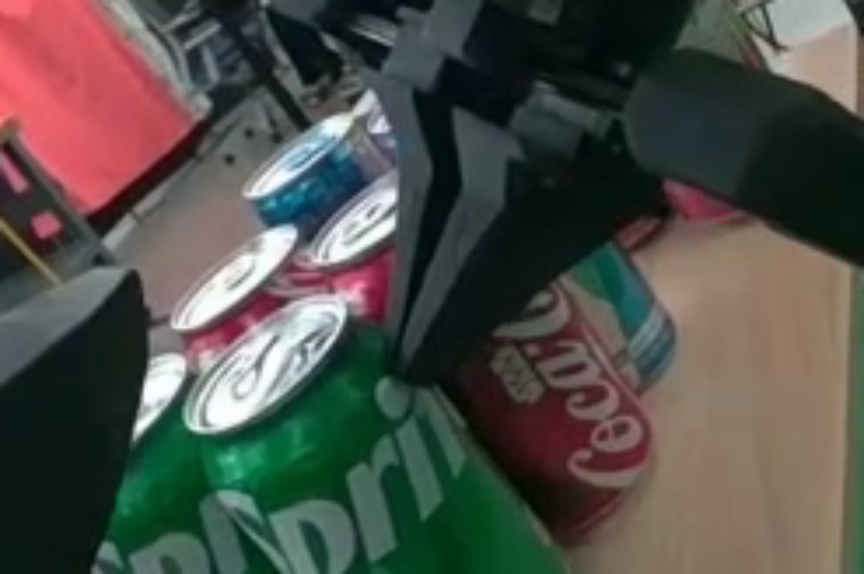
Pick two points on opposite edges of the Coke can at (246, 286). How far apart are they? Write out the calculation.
Actual span ≈ 5.0 cm
Edge pixels: (179, 340), (300, 244)
Apparent span = √((300 − 179)² + (340 − 244)²) = 154 px
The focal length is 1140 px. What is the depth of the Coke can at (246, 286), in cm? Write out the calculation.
Depth = focal length × actual span / apparent span = 1140 × 5.0 / 154 = 37.0 cm
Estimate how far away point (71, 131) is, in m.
5.280
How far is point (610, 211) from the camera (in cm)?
28.2
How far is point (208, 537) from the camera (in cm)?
31.4
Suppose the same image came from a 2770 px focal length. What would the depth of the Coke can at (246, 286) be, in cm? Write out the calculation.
Depth = focal length × actual span / apparent span = 2770 × 5.0 / 154 = 89.9 cm
